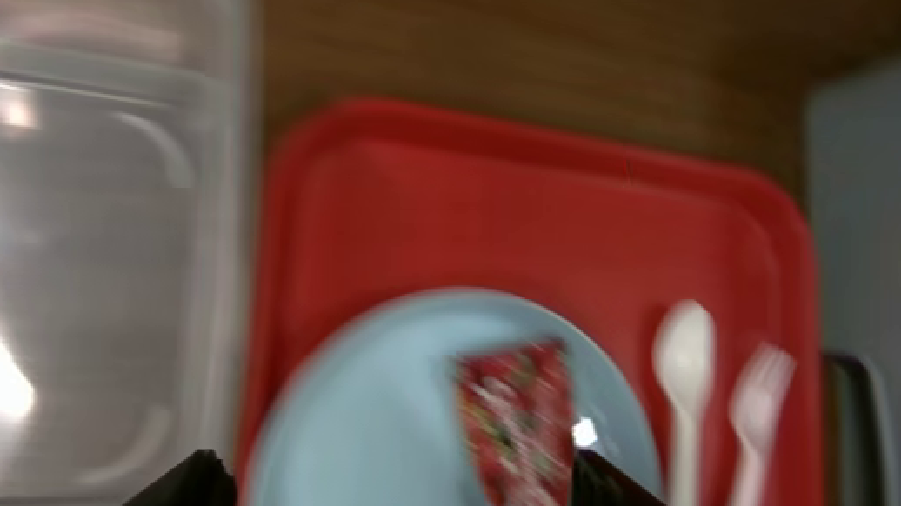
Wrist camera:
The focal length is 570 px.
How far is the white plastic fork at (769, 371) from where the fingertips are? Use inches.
Distance is 11.4 inches.
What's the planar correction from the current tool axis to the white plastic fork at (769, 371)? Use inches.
It's 7.9 inches right and 4.2 inches down.
